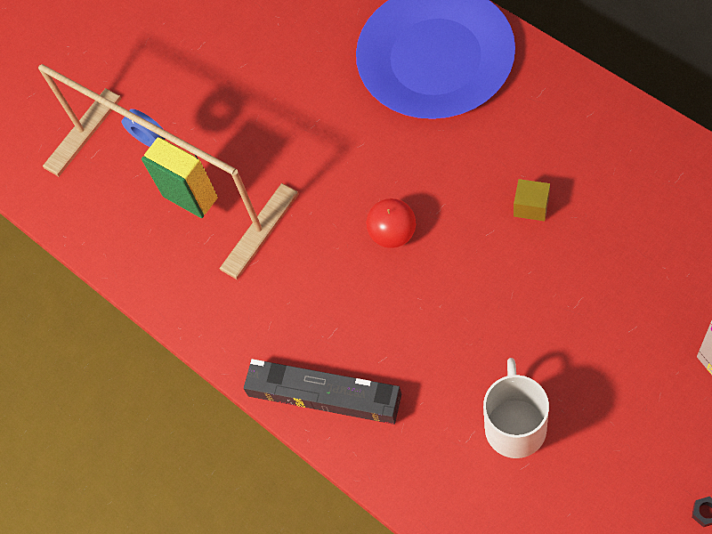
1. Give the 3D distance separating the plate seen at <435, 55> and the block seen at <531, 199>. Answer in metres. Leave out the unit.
0.31
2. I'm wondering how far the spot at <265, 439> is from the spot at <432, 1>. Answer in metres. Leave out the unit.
1.03
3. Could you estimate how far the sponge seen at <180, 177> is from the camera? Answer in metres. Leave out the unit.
1.63
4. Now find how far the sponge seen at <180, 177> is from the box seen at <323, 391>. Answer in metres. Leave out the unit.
0.35
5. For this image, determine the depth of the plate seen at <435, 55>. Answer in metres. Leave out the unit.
1.84
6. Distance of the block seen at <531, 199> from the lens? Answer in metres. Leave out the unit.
1.68
